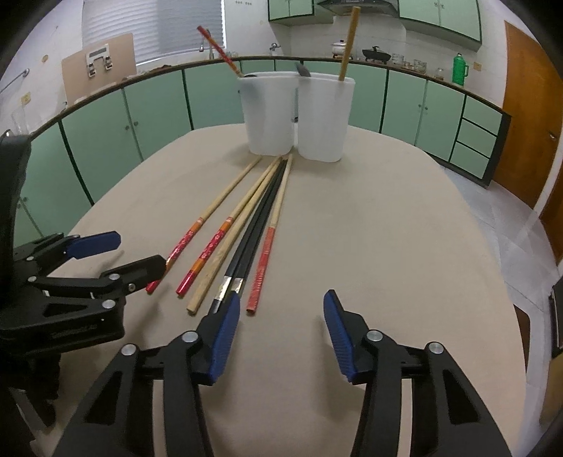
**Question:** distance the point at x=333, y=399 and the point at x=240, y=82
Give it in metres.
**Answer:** 0.322 m

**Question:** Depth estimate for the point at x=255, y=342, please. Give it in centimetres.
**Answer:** 11.8 cm

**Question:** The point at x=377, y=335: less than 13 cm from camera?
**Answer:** yep

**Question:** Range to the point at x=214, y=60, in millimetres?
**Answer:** 1092 mm

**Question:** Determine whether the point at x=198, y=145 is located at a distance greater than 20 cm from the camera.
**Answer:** yep

